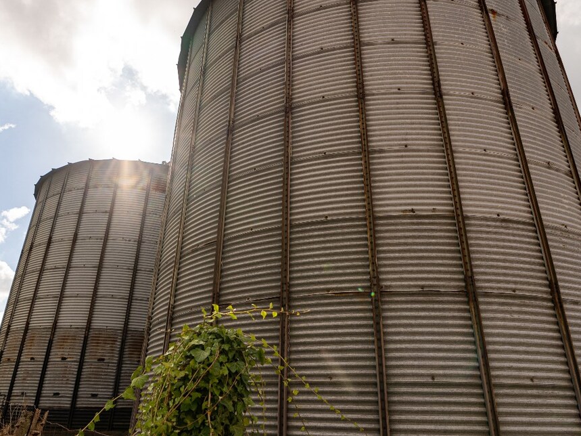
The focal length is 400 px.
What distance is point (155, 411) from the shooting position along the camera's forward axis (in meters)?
3.09

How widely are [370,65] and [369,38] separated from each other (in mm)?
724

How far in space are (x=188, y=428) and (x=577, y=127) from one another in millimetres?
11018

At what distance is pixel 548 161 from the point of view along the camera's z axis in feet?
26.7

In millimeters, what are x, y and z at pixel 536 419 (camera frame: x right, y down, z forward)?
(3456, 2847, 5605)

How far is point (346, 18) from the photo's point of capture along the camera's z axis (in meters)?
9.15

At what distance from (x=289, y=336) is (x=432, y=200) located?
11.3ft

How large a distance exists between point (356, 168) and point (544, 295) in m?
3.77

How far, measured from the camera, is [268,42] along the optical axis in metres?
9.96

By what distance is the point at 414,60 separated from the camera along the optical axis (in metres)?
8.43

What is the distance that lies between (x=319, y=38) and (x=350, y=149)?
316cm

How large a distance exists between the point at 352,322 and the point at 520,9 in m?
9.56

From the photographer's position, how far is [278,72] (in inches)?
368

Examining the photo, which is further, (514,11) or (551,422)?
(514,11)

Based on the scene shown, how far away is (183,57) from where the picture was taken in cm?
1462

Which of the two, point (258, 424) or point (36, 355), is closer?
point (258, 424)

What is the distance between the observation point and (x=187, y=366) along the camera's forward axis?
10.6 feet

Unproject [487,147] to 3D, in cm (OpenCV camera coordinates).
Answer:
(374, -133, 769)

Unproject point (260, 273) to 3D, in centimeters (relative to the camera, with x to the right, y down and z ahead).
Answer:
(-58, 105, 738)

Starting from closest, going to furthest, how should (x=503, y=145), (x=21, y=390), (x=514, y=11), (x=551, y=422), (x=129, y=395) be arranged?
1. (x=129, y=395)
2. (x=551, y=422)
3. (x=503, y=145)
4. (x=514, y=11)
5. (x=21, y=390)

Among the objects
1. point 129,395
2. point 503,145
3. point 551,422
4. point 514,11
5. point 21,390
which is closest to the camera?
point 129,395

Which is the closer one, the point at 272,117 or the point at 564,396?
the point at 564,396

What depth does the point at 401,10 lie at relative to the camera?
9.02m
